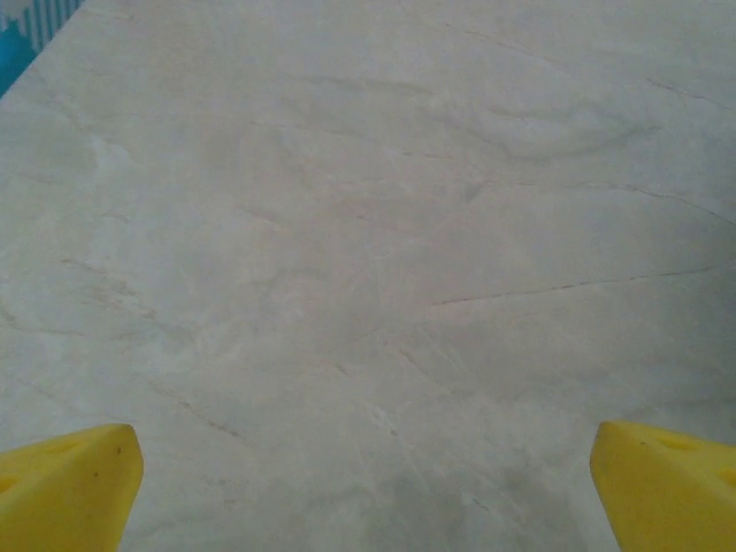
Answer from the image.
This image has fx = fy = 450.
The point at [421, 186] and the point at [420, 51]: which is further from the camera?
the point at [420, 51]
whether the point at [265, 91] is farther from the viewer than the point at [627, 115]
yep
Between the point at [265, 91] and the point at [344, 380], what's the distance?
roughly 15.2 cm
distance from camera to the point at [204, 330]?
roughly 16.6 cm
